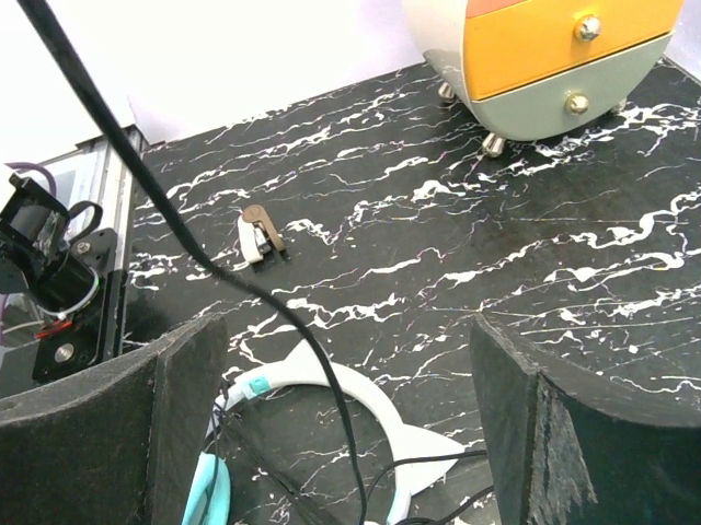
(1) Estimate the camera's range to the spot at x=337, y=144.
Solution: 61.6 cm
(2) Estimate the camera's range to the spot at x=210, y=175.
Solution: 63.4 cm
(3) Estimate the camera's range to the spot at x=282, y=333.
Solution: 45.5 cm
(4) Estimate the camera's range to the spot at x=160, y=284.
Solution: 53.1 cm
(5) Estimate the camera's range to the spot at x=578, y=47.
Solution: 43.8 cm
